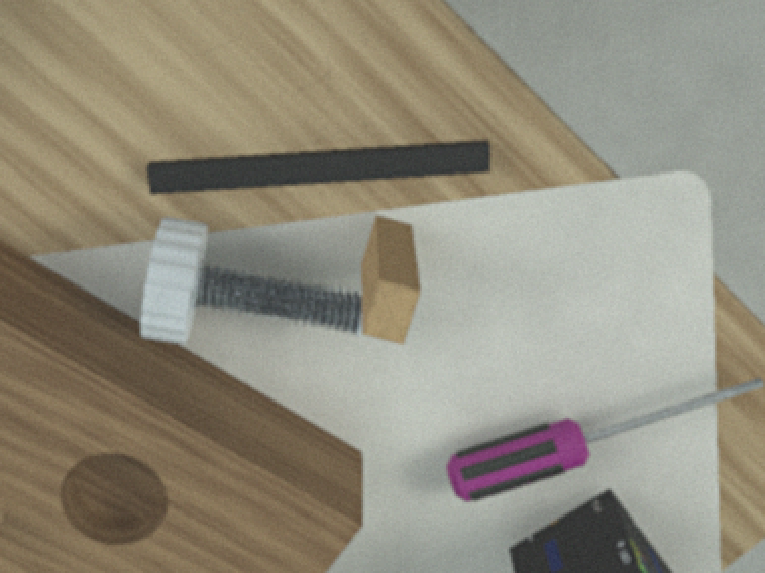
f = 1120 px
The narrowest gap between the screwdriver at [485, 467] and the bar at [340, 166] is 9.1 cm.
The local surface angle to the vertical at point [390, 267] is 0 degrees.
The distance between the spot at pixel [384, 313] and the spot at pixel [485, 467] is 9.3 cm.
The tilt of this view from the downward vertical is 22 degrees.
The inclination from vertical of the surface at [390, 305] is 90 degrees.
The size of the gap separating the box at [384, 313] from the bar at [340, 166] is 1.3 cm.
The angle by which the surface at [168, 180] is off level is 0 degrees.
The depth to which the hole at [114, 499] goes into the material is 1.6 cm.
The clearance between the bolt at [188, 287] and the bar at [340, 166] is 0.8 cm.
